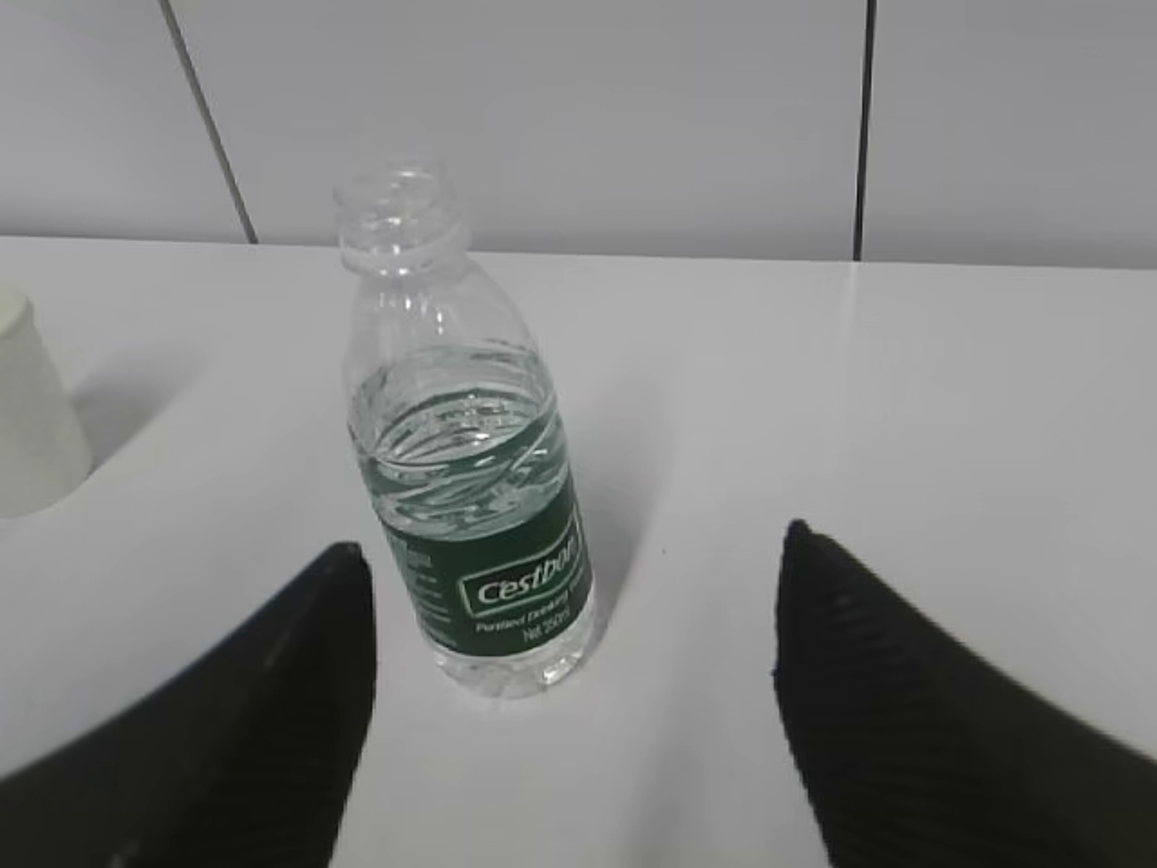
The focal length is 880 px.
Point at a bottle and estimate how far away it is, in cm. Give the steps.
Position in the image: (465, 454)
Endpoints: (354, 455), (558, 407)
Apparent span = √((558 − 354)² + (455 − 407)²) = 210 px
True span ≈ 5.9 cm
Depth = focal length × true span / apparent span = 880 × 5.9 / 210 = 24.7 cm
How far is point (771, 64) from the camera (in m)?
0.460
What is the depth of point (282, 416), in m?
0.452
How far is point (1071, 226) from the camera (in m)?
0.465
